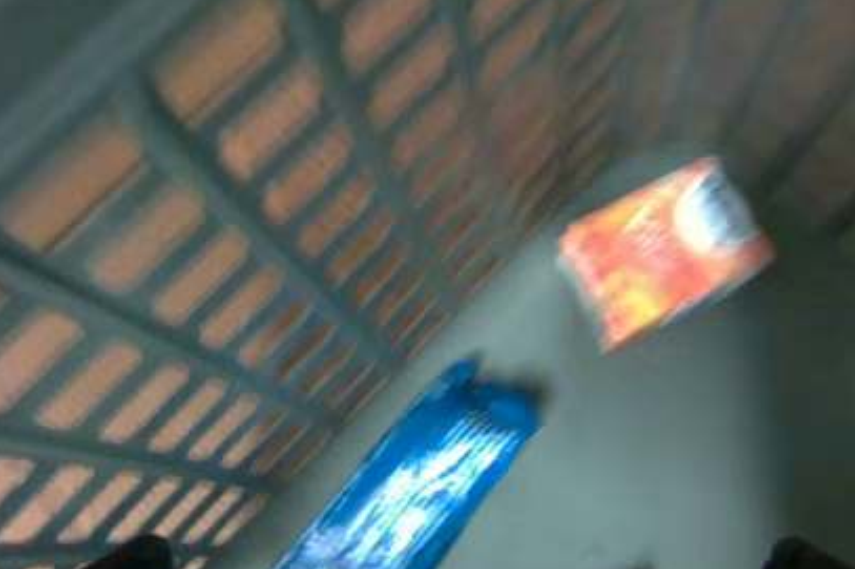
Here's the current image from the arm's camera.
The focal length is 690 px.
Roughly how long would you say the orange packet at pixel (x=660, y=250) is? About 8.7cm.
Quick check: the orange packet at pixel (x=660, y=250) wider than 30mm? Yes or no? Yes.
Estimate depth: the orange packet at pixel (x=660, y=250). About 29.6cm.
